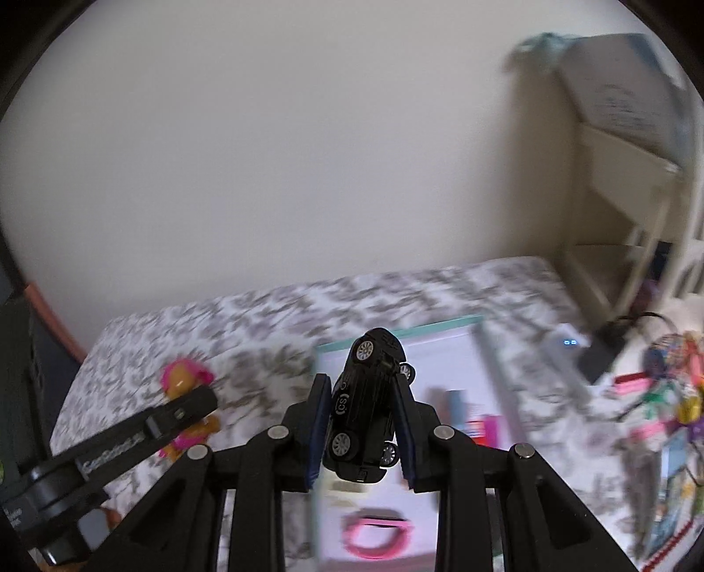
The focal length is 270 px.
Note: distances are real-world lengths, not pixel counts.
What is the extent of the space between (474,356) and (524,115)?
406 millimetres

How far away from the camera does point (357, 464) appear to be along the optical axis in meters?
0.103

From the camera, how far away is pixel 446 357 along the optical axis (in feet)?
1.130

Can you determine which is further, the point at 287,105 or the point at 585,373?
the point at 287,105

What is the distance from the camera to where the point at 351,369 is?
0.400 ft

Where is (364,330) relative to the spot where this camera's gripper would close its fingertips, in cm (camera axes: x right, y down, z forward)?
(1.0, -0.7, 28.1)

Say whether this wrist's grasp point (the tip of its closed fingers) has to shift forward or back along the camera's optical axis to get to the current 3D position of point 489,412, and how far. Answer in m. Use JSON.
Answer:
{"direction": "forward", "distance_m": 0.148}

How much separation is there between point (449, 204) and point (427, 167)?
77mm

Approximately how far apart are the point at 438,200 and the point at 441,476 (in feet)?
1.450

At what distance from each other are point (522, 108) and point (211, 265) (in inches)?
26.70

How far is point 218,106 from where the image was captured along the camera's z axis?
1.027 ft

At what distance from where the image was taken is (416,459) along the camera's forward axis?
0.071 meters

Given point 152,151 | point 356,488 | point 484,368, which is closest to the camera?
point 356,488

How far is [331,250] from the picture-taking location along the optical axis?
1.618 ft

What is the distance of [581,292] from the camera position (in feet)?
1.291

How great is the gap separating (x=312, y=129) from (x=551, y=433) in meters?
0.536

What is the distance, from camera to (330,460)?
0.106 meters

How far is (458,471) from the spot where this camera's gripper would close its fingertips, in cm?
7.5

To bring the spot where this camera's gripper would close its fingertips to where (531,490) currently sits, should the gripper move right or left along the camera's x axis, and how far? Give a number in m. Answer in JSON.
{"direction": "right", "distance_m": 0.045}

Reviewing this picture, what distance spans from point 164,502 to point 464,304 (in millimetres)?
428

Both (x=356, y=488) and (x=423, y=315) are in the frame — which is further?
(x=423, y=315)

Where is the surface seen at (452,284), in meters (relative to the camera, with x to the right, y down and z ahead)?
(0.164, -0.044, 0.442)

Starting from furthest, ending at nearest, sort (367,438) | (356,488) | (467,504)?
(356,488)
(367,438)
(467,504)

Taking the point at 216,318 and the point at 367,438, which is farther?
the point at 216,318

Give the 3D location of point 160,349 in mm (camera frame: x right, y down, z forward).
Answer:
(-435, 86, 481)

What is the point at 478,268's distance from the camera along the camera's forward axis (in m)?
0.458

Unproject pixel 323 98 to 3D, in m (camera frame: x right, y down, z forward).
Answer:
(-0.051, -0.322, 0.316)
